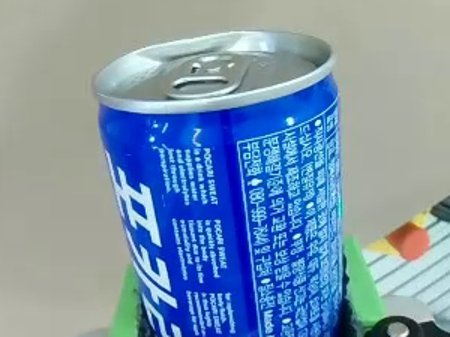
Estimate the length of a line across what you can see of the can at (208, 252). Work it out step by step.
Real span: about 4.6 cm
Opposite edges: (134, 264), (341, 233)
Span in the image = sqrt((341 - 134)^2 + (264 - 233)^2) = 209 px
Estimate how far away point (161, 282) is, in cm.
11.3
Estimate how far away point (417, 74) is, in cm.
43.7
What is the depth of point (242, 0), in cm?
38.4
